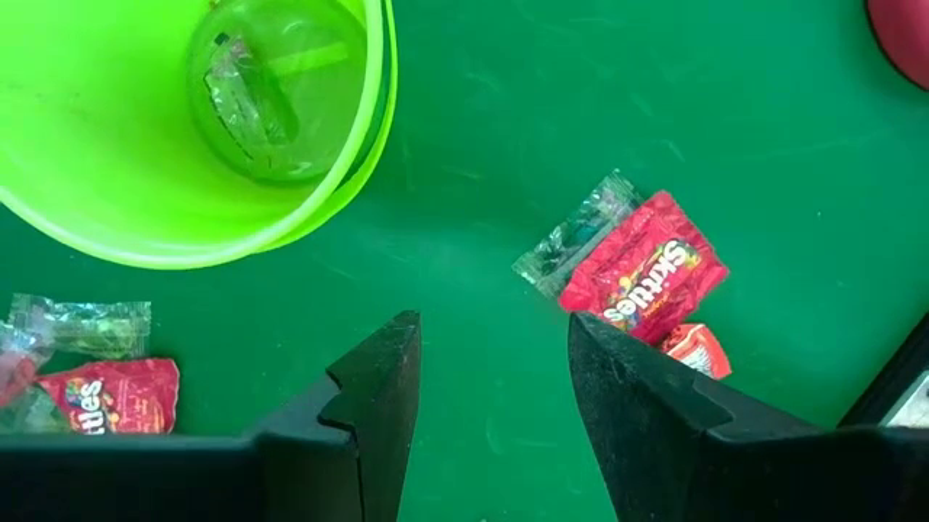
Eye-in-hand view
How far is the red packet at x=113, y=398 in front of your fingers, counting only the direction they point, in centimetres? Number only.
13.5

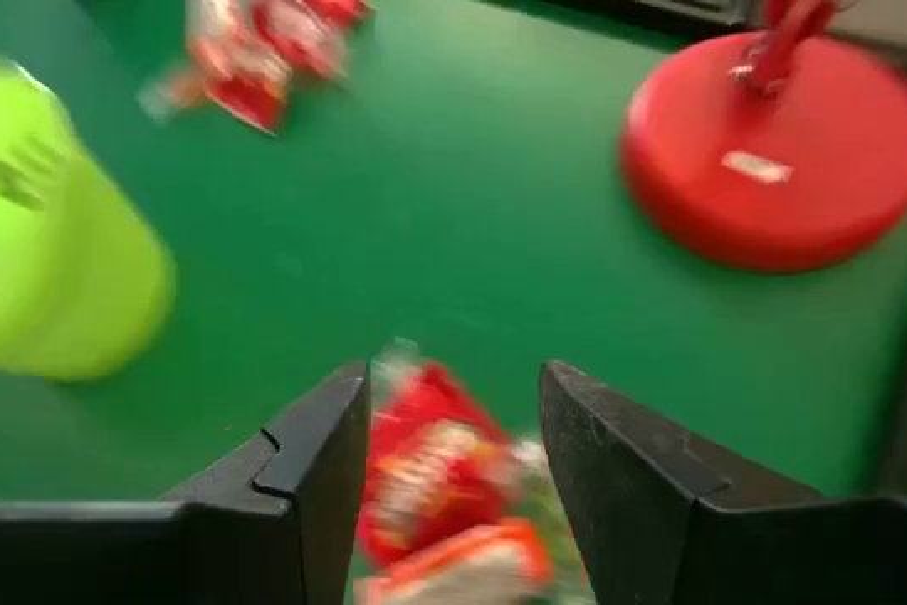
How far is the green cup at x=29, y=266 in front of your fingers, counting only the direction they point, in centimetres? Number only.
11.7

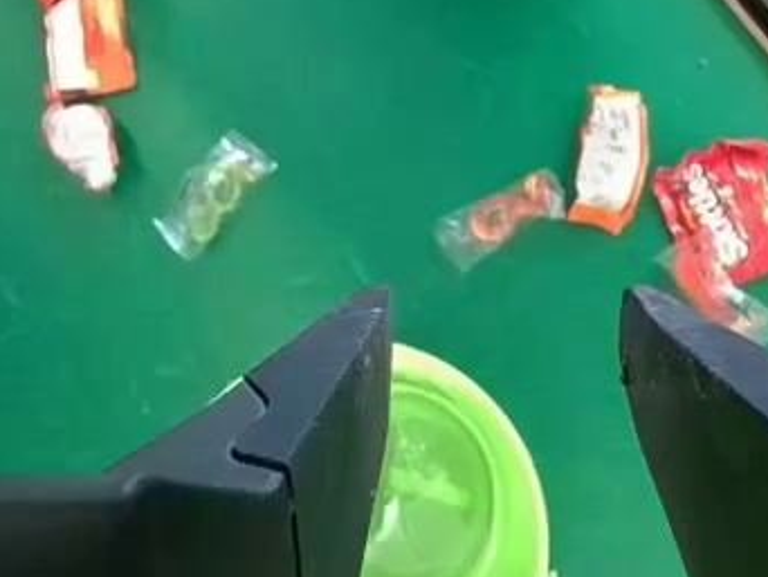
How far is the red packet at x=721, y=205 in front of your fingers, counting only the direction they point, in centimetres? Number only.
27.6

